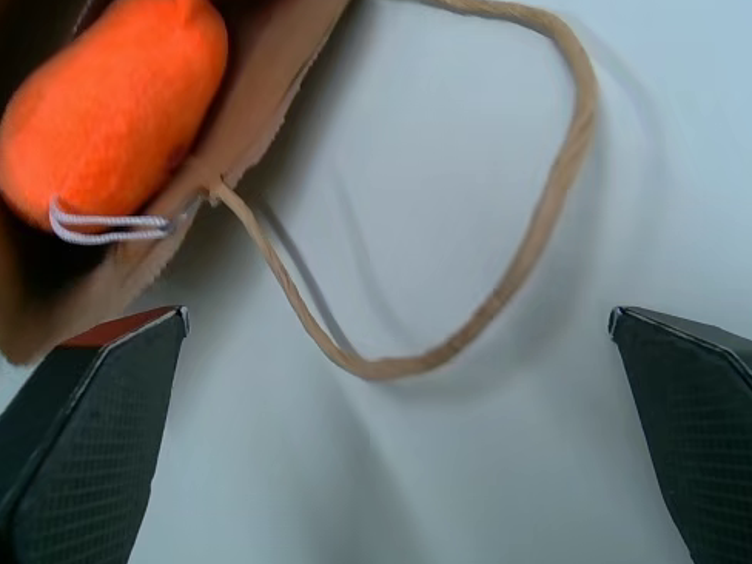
Find the true width of the orange plush toy near (97,128). Measure in centimetres. Just the number. -> 4.3
Give me the range from the camera to the orange plush toy near (97,128). Measure in centimetres. Just the number. -> 15.5
How long is the orange plush toy near (97,128), measured along its longest visible side, in centimetres? Just the number. -> 7.4
